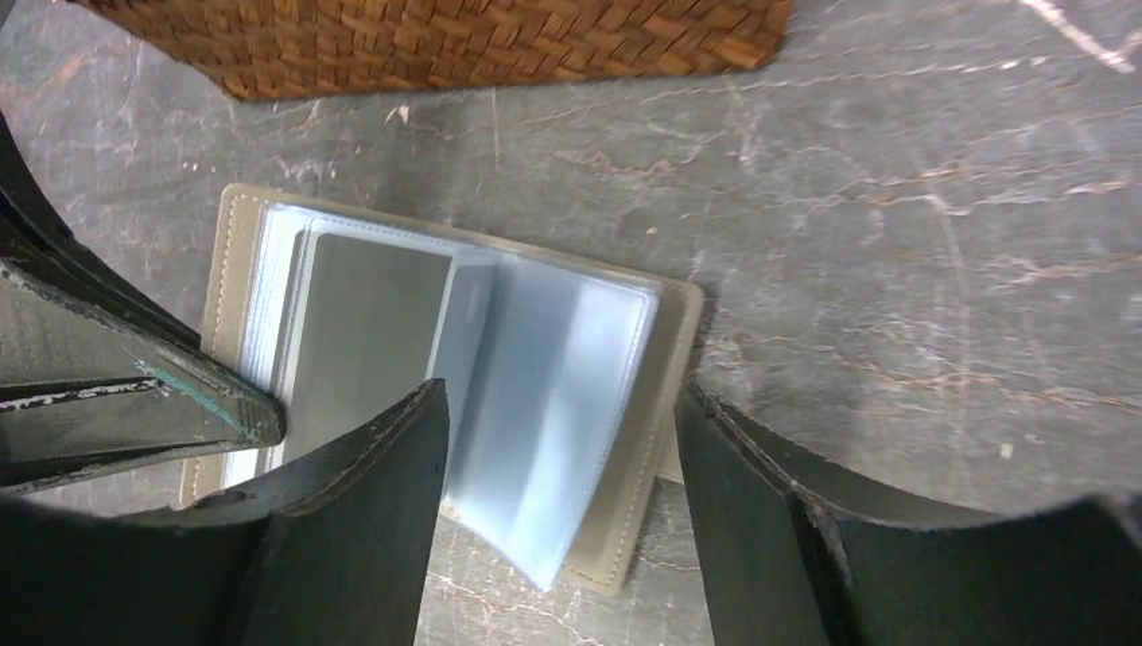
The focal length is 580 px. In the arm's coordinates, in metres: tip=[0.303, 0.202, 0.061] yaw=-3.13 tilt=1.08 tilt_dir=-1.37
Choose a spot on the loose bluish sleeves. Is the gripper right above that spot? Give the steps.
Loose bluish sleeves: at (552, 390)
Spot straight below the gripper: (599, 395)
Error right in the picture ≈ -0.016 m
Error up in the picture ≈ 0.002 m
Picture right, in the arm's axes = (cos(yaw), sin(yaw)) = (cos(-3.13), sin(-3.13)) = (-1.000, -0.012)
Picture up, in the arm's axes = (-sin(yaw), cos(yaw)) = (0.012, -1.000)
Move = error right × picture right + error up × picture up = -0.016 × (-1.000, -0.012) + 0.002 × (0.012, -1.000) = (0.016, -0.002) m
New position = tip + move = (0.303, 0.202) + (0.016, -0.002) = (0.319, 0.200) m
Length of the move = √(0.016² + (-0.002)²) = 0.016 m
Lined up (within 0.02 m)? 0.016 < 0.02, so yes
